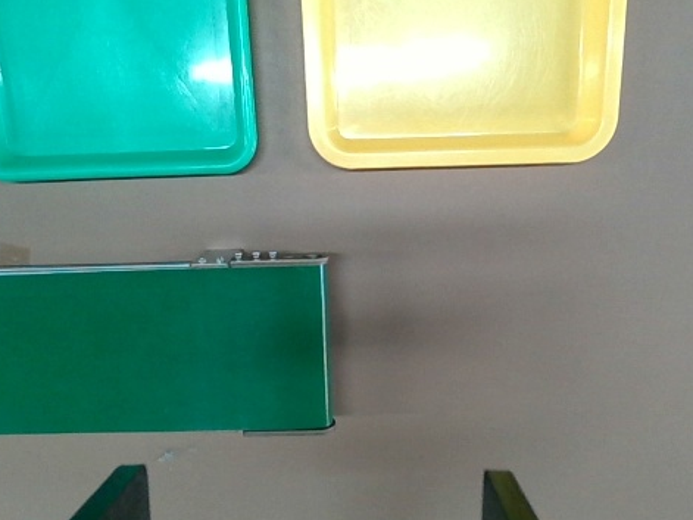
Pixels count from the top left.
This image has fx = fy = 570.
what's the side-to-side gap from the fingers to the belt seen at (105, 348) Left 20.5 cm
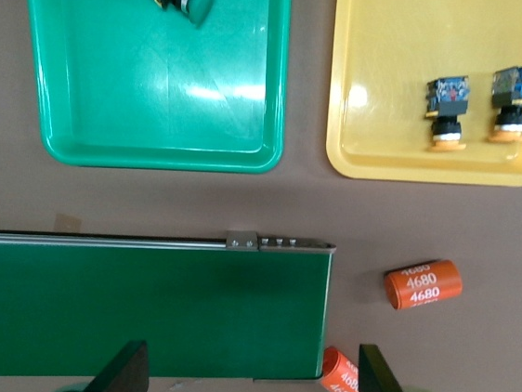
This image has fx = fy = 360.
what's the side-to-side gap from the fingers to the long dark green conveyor Left 11.6 cm
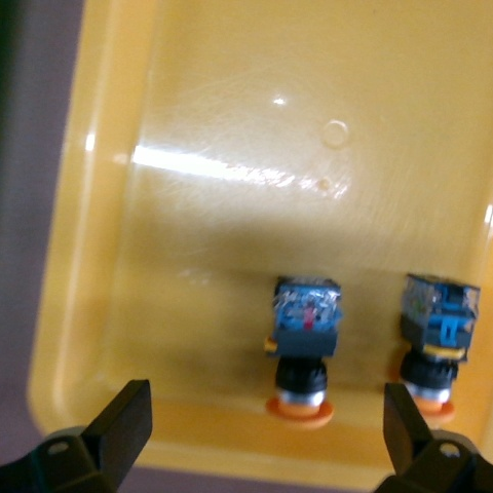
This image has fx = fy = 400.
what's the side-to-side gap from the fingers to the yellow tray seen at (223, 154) Left 3.0 cm
